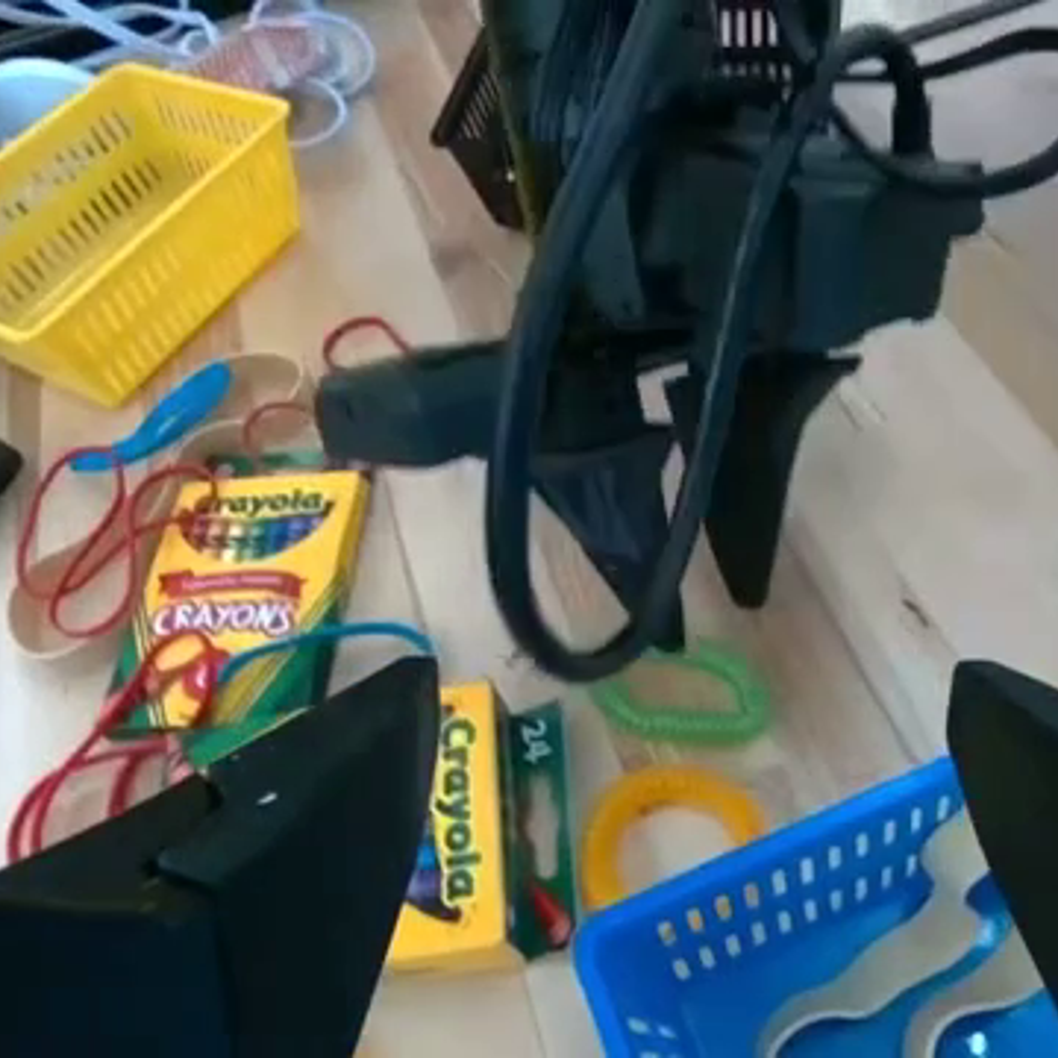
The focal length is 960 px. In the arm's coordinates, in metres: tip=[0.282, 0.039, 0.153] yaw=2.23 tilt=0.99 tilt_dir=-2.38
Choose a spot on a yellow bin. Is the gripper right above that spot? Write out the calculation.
Yellow bin: pixel (151, 260)
Where the gripper would land: (743, 987)
Error right in the image ≈ -0.216 m
Error up in the image ≈ 0.263 m
Image right, in the arm's axes = (cos(yaw), sin(yaw)) = (cos(2.23), sin(2.23)) = (-0.612, 0.790)
Image up, in the arm's axes = (-sin(yaw), cos(yaw)) = (-0.790, -0.612)
Move = error right × image right + error up × image up = -0.216 × (-0.612, 0.790) + 0.263 × (-0.790, -0.612) = (-0.076, -0.332) m
Target = tip + move = (0.282, 0.039) + (-0.076, -0.332) = (0.206, -0.293) m
Distance to move = √((-0.076)² + (-0.332)²) = 0.341 m
Lined up (within 0.02 m)? 0.341 ≥ 0.02, so no
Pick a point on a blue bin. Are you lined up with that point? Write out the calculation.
Blue bin: pixel (759, 924)
Where the gripper would land: (743, 987)
Error right in the image ≈ 0.005 m
Error up in the image ≈ 0.010 m
Image right, in the arm's axes = (cos(yaw), sin(yaw)) = (cos(2.23), sin(2.23)) = (-0.612, 0.790)
Image up, in the arm's axes = (-sin(yaw), cos(yaw)) = (-0.790, -0.612)
Move = error right × image right + error up × image up = 0.005 × (-0.612, 0.790) + 0.010 × (-0.790, -0.612) = (-0.011, -0.002) m
Target = tip + move = (0.282, 0.039) + (-0.011, -0.002) = (0.271, 0.037) m
Distance to move = √((-0.011)² + (-0.002)²) = 0.011 m
Lined up (within 0.02 m)? 0.011 < 0.02, so yes
